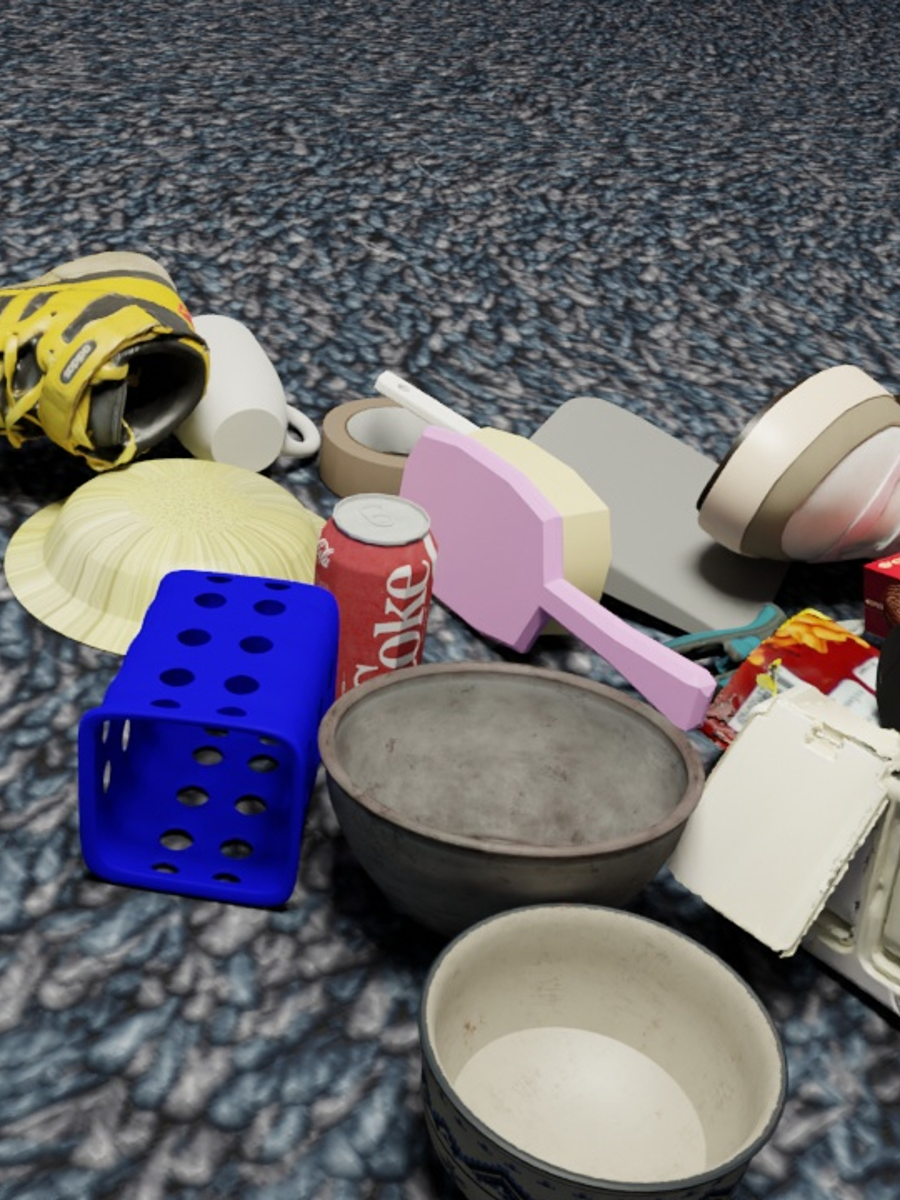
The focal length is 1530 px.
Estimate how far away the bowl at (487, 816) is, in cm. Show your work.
Edges: (328, 791), (702, 791)
Actual size: about 14.4 cm
Apparent size = 702 - 328 = 374 px
Distance from the camera = focal length * actual size / apparent size = 1530 * 14.4 / 374 = 58.9 cm
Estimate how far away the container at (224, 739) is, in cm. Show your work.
Edges: (207, 572), (207, 900)
Actual size: about 13.3 cm
Apparent size = 900 - 572 = 328 px
Distance from the camera = focal length * actual size / apparent size = 1530 * 13.3 / 328 = 62.0 cm
